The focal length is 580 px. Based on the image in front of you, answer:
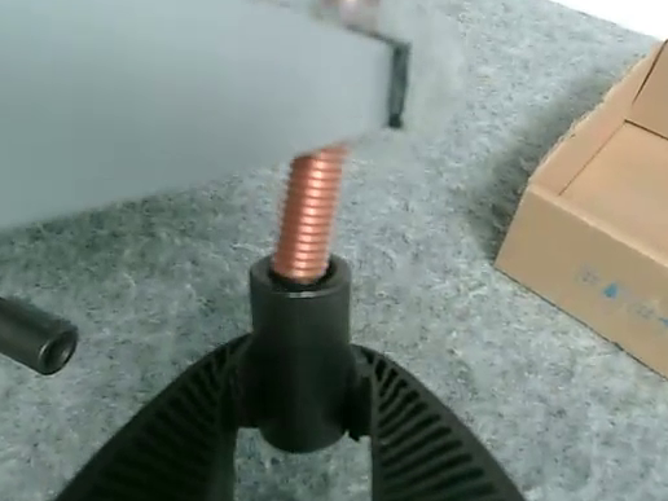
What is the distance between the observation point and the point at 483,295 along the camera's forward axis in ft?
0.815

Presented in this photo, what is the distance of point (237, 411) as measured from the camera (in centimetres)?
10.5

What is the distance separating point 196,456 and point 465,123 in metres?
0.277

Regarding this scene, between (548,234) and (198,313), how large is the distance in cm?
14.0

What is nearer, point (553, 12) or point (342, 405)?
point (342, 405)

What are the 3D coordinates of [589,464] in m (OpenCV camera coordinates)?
(0.088, 0.074, 0.203)

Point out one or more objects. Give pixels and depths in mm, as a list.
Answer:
- black sleeve (298,360): 96 mm
- loose sleeve (25,334): 205 mm

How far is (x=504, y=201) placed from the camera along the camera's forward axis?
28.8 centimetres

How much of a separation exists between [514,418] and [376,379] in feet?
0.406

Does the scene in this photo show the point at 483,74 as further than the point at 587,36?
No

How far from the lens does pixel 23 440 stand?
19.7cm

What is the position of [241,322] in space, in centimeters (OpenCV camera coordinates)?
(-3.7, 2.9, 23.2)

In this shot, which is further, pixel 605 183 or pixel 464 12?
pixel 464 12

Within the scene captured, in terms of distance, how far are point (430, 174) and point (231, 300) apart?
124mm

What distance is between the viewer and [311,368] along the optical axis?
3.81 inches

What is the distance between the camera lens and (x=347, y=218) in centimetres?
27.3

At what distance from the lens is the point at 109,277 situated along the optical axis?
242mm

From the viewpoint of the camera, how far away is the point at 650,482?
0.200 m
